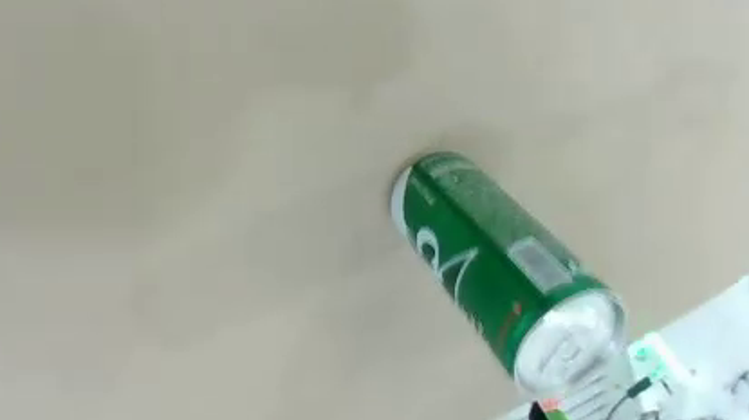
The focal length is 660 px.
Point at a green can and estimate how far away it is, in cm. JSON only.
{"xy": [551, 321], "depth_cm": 22.3}
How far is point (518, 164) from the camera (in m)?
0.337
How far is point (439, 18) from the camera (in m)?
0.278
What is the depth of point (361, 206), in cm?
32.8
